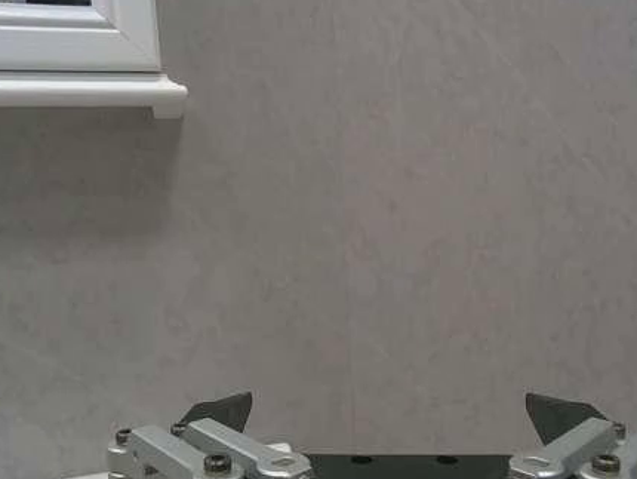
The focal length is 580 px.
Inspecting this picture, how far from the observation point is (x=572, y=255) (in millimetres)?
712

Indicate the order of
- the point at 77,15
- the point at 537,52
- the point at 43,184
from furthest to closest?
1. the point at 537,52
2. the point at 43,184
3. the point at 77,15

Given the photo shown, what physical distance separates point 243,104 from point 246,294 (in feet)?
0.649

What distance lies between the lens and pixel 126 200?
1.923ft

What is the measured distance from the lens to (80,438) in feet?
1.958

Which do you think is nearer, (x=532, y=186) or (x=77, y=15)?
(x=77, y=15)

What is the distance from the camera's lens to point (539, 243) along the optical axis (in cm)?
70.0

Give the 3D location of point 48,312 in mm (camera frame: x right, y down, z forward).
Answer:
(-265, 72, 578)

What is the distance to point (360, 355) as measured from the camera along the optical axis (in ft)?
2.176

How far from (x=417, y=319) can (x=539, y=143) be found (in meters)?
0.262

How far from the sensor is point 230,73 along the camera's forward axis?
599 mm

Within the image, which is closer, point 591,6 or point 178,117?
point 178,117

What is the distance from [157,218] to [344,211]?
0.643 ft

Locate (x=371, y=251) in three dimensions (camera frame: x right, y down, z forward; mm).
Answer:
(59, 14, 652)

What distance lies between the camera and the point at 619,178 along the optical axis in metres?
0.719

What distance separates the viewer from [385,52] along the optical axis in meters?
0.634

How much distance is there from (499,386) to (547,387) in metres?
0.072

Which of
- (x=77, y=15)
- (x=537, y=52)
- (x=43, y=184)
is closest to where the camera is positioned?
(x=77, y=15)

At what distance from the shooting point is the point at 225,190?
0.608 m

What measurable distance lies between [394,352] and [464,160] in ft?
0.784

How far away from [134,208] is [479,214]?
385mm

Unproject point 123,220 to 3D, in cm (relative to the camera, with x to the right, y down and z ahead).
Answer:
(-19.3, -1.9, 58.7)

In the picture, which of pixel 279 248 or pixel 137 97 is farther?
pixel 279 248
